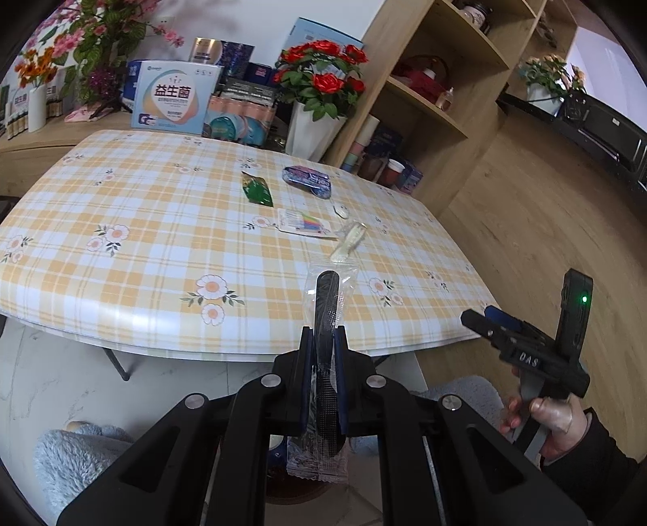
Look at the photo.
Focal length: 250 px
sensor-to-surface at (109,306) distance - 20.1cm
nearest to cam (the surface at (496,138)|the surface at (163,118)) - the surface at (163,118)
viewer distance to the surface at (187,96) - 53.8cm
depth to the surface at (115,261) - 23.7cm
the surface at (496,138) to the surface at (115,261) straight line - 119.9cm
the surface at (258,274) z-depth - 33.1cm
